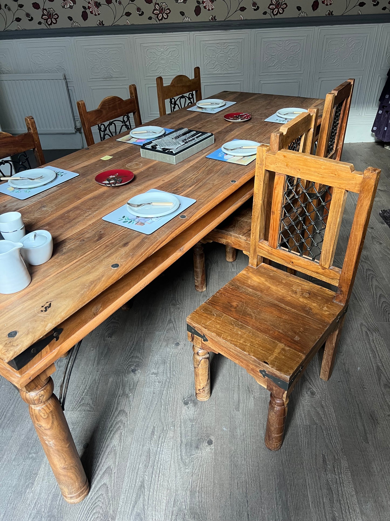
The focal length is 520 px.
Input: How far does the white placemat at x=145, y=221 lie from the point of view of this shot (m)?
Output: roughly 1.749 m
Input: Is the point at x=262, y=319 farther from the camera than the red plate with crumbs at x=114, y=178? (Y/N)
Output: N
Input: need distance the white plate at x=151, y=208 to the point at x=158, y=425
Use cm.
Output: roughly 81.8 cm
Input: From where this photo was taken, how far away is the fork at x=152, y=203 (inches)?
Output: roughly 71.7 in
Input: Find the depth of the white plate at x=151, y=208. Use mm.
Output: roughly 1802 mm
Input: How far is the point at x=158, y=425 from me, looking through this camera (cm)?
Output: roughly 195.1 cm
